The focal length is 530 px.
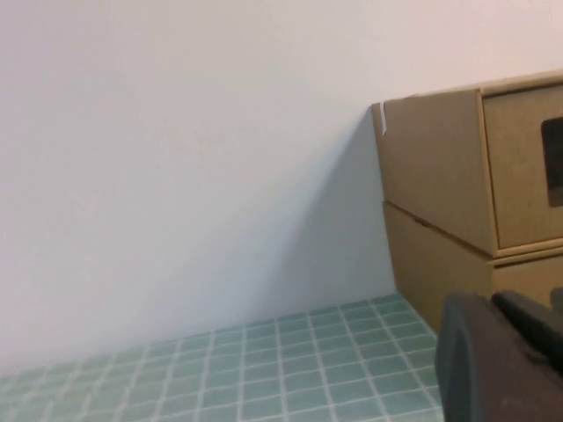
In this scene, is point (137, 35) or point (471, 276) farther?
point (137, 35)

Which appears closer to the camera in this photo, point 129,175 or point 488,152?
point 488,152

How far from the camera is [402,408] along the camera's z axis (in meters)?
0.494

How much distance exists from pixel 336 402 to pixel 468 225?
214 millimetres

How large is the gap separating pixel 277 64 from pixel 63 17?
0.894ft

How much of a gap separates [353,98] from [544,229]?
0.343 metres

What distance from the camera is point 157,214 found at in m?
0.728

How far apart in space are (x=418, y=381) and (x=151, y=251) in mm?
393

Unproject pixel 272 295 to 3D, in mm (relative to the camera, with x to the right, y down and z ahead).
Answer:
(-16, 113, 760)

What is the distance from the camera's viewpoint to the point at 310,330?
70.3 cm

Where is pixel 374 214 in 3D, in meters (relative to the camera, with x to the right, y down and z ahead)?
(0.126, -0.003, 0.742)

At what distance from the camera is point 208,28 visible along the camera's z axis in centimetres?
68.1

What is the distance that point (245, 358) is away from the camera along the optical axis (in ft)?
2.170

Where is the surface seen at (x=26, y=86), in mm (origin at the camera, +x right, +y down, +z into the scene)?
(-327, -166, 690)

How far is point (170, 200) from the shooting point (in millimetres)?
725

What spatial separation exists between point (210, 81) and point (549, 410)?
66.6 centimetres

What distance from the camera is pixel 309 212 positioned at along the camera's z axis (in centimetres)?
73.6

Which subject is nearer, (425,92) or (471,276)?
(471,276)

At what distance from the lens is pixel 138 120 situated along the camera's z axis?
27.61 inches

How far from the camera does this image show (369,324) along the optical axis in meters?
0.681
